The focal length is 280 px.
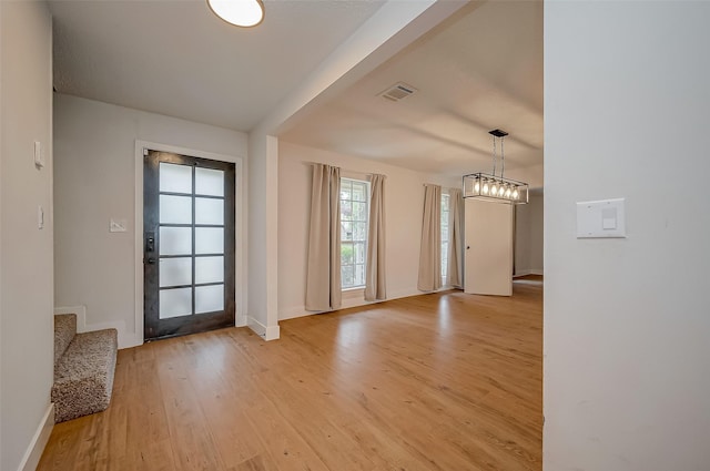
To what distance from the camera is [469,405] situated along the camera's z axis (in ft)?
6.21

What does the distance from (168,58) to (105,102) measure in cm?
127

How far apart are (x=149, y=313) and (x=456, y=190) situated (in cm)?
585

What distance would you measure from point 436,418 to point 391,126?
2.90 meters

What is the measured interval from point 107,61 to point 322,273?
308cm

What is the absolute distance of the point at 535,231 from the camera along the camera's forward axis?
323 inches

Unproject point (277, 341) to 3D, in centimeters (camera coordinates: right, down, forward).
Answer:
(-84, 116, 300)

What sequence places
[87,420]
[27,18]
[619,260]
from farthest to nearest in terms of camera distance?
[87,420] → [27,18] → [619,260]

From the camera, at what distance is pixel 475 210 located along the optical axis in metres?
5.88

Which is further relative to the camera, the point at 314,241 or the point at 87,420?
the point at 314,241

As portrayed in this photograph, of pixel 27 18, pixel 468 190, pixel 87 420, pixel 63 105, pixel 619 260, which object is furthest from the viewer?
pixel 468 190

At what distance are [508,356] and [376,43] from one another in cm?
288

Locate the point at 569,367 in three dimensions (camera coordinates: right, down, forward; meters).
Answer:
(0.65, 0.40, 0.84)

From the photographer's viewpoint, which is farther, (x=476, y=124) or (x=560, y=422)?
(x=476, y=124)

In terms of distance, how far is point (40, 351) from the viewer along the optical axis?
1511mm

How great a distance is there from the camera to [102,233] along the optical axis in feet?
8.93

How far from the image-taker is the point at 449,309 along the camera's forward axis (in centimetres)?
444

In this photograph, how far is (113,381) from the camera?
2125 millimetres

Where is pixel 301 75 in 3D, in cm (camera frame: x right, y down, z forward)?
(-45, -132, 228)

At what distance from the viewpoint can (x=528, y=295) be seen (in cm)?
548

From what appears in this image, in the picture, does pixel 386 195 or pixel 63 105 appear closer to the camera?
pixel 63 105

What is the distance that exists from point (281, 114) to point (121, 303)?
2494 millimetres

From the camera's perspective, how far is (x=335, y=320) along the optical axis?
12.5 ft
